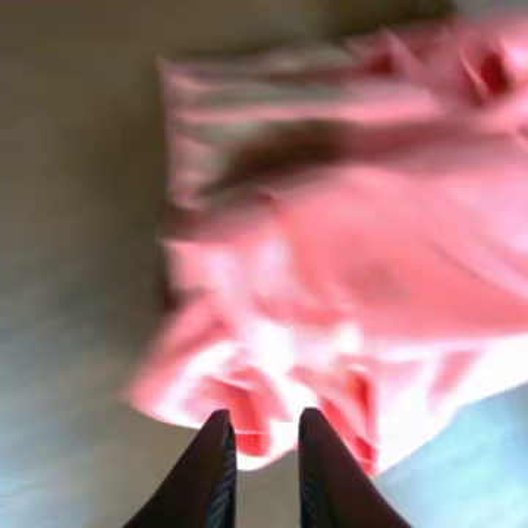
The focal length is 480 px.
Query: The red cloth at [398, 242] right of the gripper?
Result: yes
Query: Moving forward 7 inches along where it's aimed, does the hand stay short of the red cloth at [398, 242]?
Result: no
